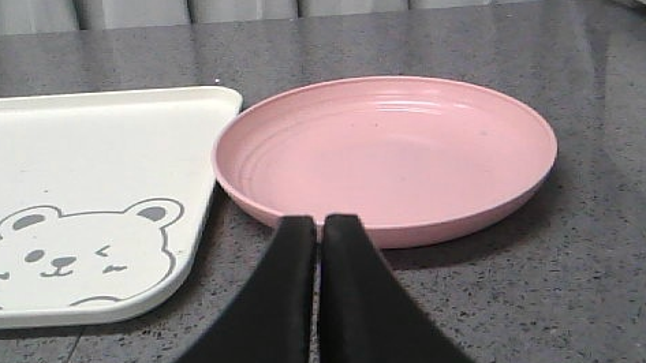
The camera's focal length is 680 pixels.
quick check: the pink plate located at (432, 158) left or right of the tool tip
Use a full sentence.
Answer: To reach the pink plate located at (432, 158), the hand has to go right.
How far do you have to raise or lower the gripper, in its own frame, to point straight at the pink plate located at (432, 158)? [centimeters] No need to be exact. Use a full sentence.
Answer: The up/down move of the end effector in its own frame that lines it up with the pink plate located at (432, 158) is 11 cm down.
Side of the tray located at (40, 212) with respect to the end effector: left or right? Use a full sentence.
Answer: With the gripper as reference, the tray located at (40, 212) sits to the left.
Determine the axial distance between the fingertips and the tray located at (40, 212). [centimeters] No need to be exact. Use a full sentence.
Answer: The approach-axis offset between the TCP and the tray located at (40, 212) is 24 cm.
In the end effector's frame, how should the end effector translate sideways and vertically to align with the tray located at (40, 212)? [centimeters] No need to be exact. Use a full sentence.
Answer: The in-plane displacement from the gripper axis to the tray located at (40, 212) amounts to 16 cm left and 13 cm down.
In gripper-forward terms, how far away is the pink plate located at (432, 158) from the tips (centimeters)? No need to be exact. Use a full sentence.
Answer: The approach depth from the fingertips to the pink plate located at (432, 158) is about 27 cm.
